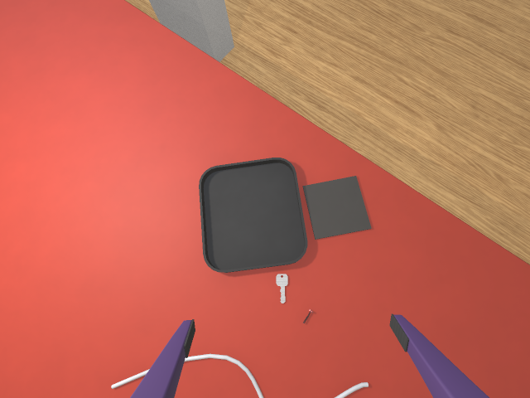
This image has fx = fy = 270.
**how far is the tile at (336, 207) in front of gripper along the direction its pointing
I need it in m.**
0.310 meters

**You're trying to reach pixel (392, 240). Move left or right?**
Right

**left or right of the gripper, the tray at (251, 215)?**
Left

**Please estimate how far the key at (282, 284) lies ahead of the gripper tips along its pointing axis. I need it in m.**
0.247 meters

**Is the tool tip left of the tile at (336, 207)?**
Yes

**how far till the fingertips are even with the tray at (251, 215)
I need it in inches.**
12.4 inches

